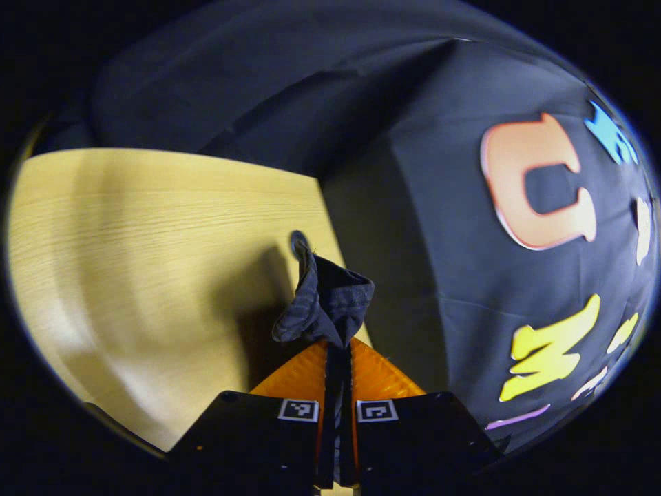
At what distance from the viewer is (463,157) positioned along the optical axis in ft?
1.020

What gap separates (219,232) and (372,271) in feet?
1.006

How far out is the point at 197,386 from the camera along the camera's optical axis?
132 mm

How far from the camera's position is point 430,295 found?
381 millimetres

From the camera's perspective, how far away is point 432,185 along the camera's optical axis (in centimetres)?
34.4

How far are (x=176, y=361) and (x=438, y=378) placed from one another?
1.745 ft

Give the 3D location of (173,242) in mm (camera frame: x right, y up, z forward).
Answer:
(-146, 7, 167)

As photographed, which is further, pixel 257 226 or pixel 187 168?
pixel 257 226

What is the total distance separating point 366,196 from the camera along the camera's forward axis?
1.344 ft

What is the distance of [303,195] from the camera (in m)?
0.409

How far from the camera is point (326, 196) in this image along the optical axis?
469mm

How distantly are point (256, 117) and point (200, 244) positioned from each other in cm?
39.0

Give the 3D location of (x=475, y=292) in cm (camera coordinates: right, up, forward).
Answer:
(27.4, -9.5, 34.5)

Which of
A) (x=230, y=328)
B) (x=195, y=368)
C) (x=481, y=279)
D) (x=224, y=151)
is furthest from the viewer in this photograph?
(x=224, y=151)

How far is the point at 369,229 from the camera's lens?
1.381ft

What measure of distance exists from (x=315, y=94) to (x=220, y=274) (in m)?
0.438

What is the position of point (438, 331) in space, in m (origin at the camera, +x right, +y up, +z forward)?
(0.221, -0.194, 0.383)

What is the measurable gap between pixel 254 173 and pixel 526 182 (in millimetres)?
477

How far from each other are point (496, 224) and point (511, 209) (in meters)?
0.046

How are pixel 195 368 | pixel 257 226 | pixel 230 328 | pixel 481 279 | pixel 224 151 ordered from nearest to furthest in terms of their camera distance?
pixel 195 368
pixel 230 328
pixel 257 226
pixel 481 279
pixel 224 151

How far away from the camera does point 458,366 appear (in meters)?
0.370

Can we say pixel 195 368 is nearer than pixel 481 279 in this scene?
Yes

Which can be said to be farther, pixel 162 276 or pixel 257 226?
pixel 257 226
